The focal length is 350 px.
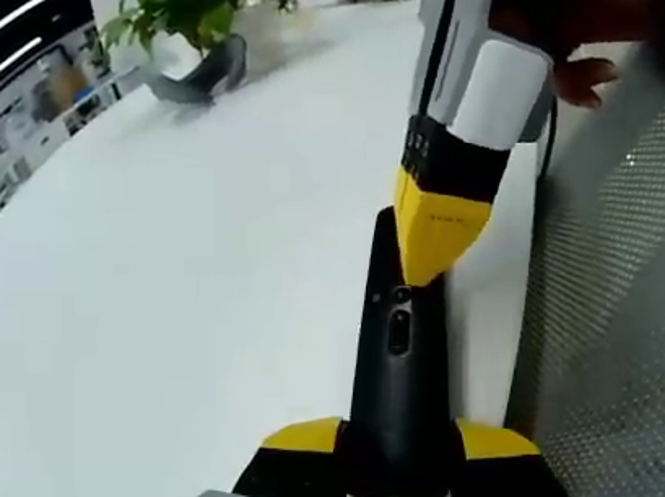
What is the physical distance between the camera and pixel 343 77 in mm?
416

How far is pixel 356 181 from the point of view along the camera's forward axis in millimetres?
240

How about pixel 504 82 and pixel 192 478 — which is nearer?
pixel 504 82

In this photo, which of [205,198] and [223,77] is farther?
[223,77]

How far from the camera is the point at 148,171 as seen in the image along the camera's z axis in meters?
0.357

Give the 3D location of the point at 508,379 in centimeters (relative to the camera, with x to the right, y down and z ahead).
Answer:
(7.1, 5.6, 12.2)

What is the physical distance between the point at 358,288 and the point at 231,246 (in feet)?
0.316

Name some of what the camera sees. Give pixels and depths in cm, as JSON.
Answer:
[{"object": "white table", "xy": [160, 288], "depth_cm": 21.3}, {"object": "slim black remote control", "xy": [394, 375], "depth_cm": 11.0}]

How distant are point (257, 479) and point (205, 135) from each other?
38.7 centimetres

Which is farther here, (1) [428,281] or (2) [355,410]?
(1) [428,281]

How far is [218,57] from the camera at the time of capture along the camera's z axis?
49.3 centimetres

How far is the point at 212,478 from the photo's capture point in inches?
4.79

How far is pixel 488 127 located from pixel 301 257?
13.3 cm

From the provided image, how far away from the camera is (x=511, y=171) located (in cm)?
21.3

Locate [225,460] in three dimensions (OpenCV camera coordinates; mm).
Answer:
(-52, 92, 127)

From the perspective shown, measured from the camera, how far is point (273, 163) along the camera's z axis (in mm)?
286

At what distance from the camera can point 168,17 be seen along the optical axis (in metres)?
0.425

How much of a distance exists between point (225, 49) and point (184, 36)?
0.085 meters
